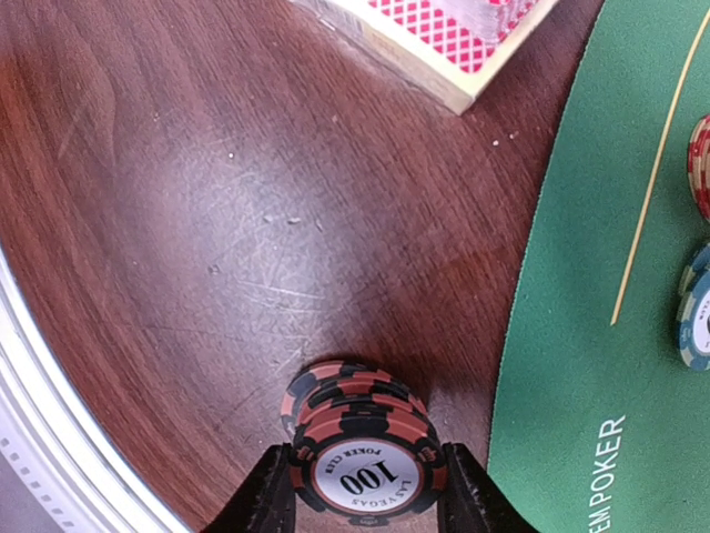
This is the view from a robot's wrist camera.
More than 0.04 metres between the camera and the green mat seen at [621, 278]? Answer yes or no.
Yes
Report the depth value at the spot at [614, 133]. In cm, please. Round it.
Somewhere near 9 centimetres.
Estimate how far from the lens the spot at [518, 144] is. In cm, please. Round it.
It's roughly 9 centimetres from the lens.
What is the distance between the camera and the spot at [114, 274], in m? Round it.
It's 0.11 metres away.
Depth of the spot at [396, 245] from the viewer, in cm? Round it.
That's 10 centimetres.
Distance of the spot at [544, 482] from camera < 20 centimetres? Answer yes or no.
Yes
